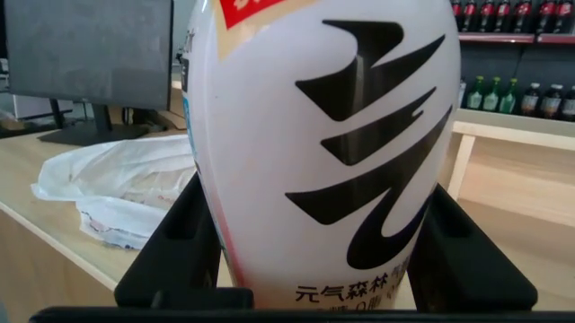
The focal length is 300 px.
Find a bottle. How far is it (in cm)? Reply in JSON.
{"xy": [323, 153], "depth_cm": 5.9}
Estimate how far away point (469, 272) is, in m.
0.07
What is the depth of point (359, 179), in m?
0.06
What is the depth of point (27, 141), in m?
0.81
